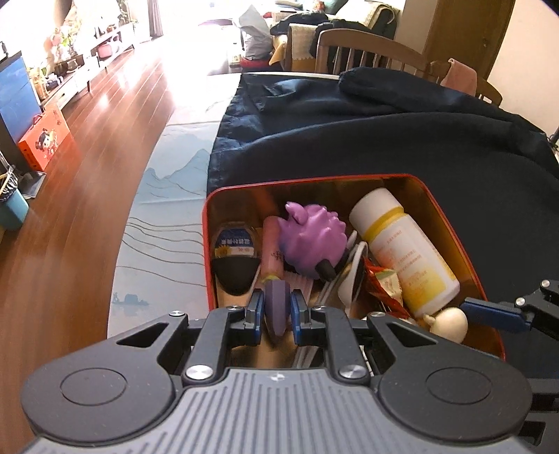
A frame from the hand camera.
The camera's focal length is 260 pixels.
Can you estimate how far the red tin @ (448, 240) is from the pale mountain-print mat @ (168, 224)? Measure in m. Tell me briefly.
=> Best guess: 0.24 m.
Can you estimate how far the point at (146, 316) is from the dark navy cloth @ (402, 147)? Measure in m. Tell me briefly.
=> Best guess: 0.34 m.
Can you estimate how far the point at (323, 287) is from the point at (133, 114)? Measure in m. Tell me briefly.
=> Best guess: 2.14 m.
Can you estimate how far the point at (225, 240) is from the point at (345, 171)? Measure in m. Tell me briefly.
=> Best guess: 0.16 m.
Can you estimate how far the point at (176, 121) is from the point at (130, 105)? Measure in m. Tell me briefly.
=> Best guess: 2.05 m.
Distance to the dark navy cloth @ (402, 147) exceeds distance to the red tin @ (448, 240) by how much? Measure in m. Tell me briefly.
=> Approximately 0.13 m.
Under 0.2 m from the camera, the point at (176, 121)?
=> No
